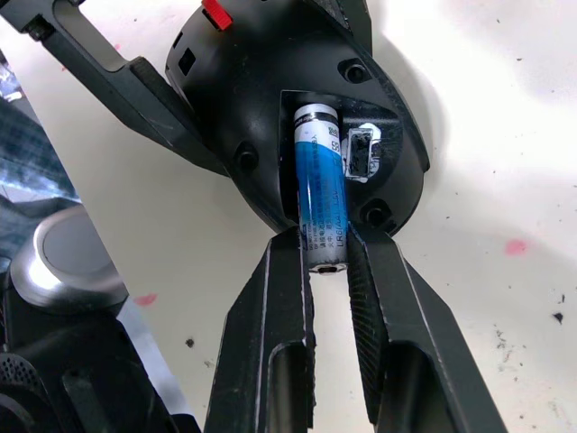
Please tell me the depth of the battery at [324, 193] as seen from the camera.
A. 96 mm B. 201 mm
=> A. 96 mm
please estimate depth for the surface at [352, 41]
A. 201 mm B. 105 mm
=> B. 105 mm
What's the distance to the surface at [297, 218] from the camera position?
A. 58 mm B. 106 mm
=> B. 106 mm
I'd like the distance from the camera to the surface at [224, 166].
A. 119 mm B. 57 mm
=> A. 119 mm
How far from the camera would you say the surface at [494, 28] is?
A. 55 mm B. 121 mm
=> B. 121 mm
How far does the surface at [492, 155] lie from the point of view of this shot?
A. 192 mm B. 116 mm
=> B. 116 mm
